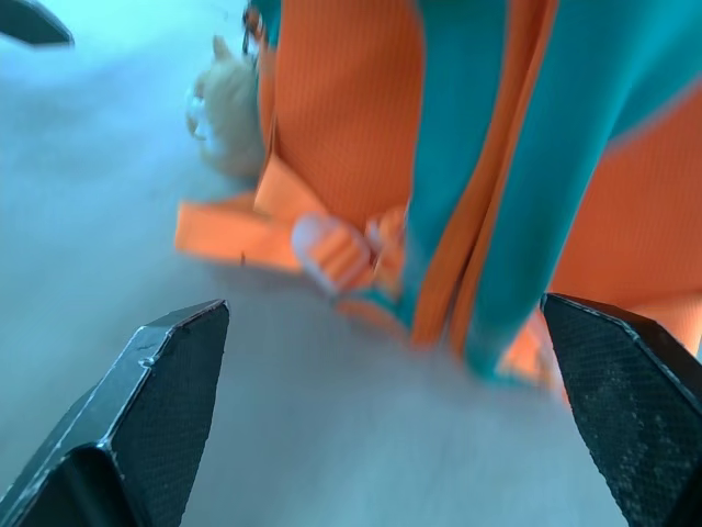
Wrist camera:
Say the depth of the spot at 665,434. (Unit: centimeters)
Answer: 6.4 centimetres
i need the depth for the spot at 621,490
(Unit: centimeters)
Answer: 7.4 centimetres
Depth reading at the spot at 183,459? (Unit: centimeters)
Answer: 7.5 centimetres
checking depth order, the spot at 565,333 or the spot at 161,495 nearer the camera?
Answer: the spot at 161,495
